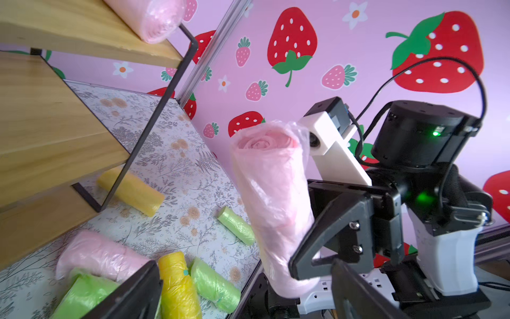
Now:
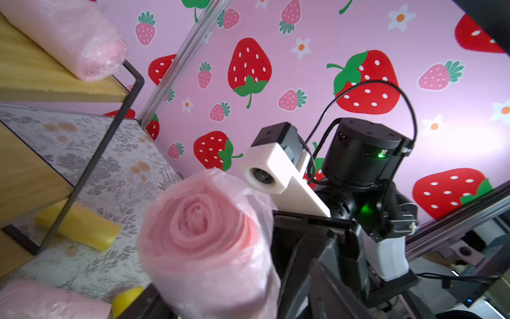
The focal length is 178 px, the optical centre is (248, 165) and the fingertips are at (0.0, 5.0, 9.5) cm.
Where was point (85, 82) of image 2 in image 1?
[147, 43]
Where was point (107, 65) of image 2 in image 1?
[167, 25]
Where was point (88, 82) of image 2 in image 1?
[149, 44]
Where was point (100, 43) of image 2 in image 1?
[162, 0]
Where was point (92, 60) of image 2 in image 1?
[155, 18]
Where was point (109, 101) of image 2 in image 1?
[166, 65]
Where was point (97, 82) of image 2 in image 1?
[156, 45]
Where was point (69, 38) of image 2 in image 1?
out of view
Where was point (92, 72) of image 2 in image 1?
[154, 32]
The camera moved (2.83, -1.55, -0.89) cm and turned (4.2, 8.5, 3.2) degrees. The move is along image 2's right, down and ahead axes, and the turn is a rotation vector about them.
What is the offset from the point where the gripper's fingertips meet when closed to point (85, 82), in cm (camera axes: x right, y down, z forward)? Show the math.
Same point in image 1: (147, 43)
Lens distortion: small, but non-square pixels can throw off triangulation
Depth by eye: about 16.9 cm
Right of the camera: about -15.5 cm
Down from the camera: about -7.5 cm
From the fingertips = (right, down, depth) - fingertips = (-15.5, -7.5, 16.9) - (0.0, 5.0, 9.5) = (-15.5, -12.5, 7.4) cm
Between the fingers? no
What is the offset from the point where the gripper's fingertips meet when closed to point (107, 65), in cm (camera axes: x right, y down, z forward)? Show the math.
Same point in image 1: (167, 25)
Lens distortion: small, but non-square pixels can throw off triangulation
Depth by eye: about 16.6 cm
Right of the camera: about -13.2 cm
Down from the camera: about -8.8 cm
From the fingertips = (right, down, depth) - fingertips = (-13.2, -8.8, 16.6) - (0.0, 5.0, 9.5) = (-13.2, -13.8, 7.1) cm
Between the fingers? no
